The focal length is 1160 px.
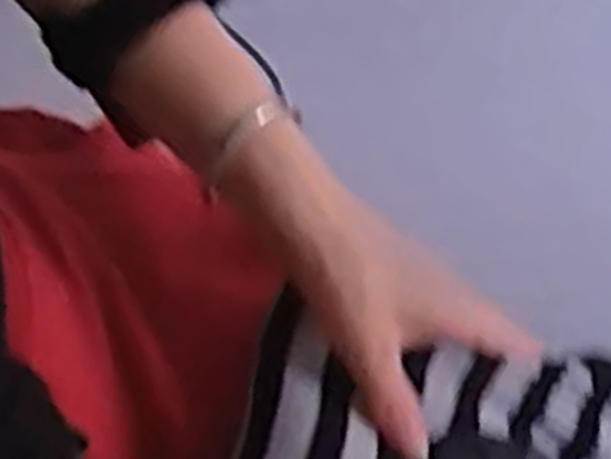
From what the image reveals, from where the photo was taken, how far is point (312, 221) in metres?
0.461

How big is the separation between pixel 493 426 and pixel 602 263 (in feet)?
2.473

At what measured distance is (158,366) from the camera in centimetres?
50.7

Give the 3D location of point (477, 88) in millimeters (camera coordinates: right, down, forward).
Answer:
(192, -157, 1290)

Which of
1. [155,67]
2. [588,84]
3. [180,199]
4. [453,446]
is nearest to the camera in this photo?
[155,67]

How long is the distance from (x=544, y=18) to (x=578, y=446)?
2.777 ft

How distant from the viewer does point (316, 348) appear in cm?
49.2

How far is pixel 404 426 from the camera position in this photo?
487 mm

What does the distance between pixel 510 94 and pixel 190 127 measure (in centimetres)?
87.2

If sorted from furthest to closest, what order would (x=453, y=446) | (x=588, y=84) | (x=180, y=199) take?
(x=588, y=84) > (x=180, y=199) > (x=453, y=446)

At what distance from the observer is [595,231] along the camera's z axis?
4.060 feet

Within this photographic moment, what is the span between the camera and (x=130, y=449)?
0.481 m

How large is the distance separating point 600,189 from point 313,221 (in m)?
0.847

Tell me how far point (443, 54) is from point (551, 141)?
0.156 m

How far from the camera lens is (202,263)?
0.541 m

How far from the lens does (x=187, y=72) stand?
0.454 metres

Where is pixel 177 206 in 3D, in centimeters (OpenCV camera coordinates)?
(-6.1, -1.1, 56.1)

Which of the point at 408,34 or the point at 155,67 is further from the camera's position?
the point at 408,34

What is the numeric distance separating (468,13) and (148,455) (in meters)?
0.917

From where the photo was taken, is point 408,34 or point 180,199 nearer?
point 180,199

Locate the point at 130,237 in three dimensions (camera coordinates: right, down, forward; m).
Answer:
(-0.078, 0.004, 0.525)

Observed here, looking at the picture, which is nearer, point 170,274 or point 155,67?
point 155,67

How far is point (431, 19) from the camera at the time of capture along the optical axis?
1308mm
